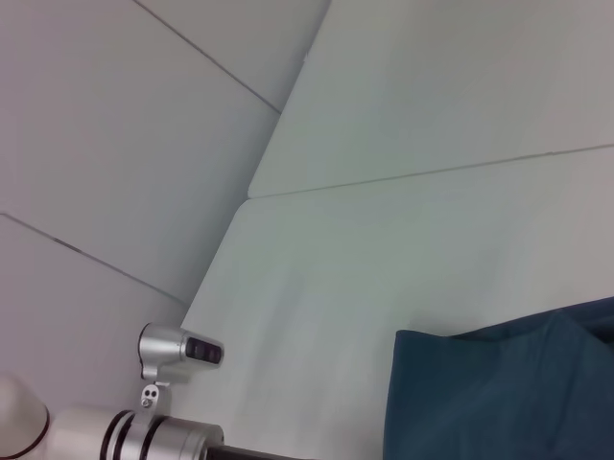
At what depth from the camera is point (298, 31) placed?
44.81 inches

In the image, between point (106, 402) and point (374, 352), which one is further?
point (106, 402)

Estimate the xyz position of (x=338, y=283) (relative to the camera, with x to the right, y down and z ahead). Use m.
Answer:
(0.031, 0.060, 0.689)

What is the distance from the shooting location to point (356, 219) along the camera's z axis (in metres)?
0.72

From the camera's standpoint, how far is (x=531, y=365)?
1.423ft

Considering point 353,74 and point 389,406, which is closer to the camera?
point 389,406

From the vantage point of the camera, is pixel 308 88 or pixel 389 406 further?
pixel 308 88

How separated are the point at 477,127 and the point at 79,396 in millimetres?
721

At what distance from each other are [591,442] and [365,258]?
1.101ft

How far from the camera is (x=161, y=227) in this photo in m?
1.00

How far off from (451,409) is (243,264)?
493 millimetres

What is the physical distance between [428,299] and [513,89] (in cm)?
24.6

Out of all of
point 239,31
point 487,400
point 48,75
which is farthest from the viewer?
point 239,31

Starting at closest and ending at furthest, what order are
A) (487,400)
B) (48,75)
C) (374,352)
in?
(487,400) → (374,352) → (48,75)

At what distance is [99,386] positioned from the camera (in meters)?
0.94

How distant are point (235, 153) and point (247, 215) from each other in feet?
0.52

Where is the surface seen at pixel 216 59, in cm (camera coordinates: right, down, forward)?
(-17.2, -31.0, 104.8)

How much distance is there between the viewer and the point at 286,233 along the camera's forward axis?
843 millimetres

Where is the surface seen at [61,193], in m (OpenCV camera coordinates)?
(-0.390, -0.062, 0.914)

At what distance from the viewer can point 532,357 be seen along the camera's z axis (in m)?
0.44

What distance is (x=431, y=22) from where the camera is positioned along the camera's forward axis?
82.0 cm

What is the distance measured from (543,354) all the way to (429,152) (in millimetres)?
310

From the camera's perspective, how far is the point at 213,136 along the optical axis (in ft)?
3.44
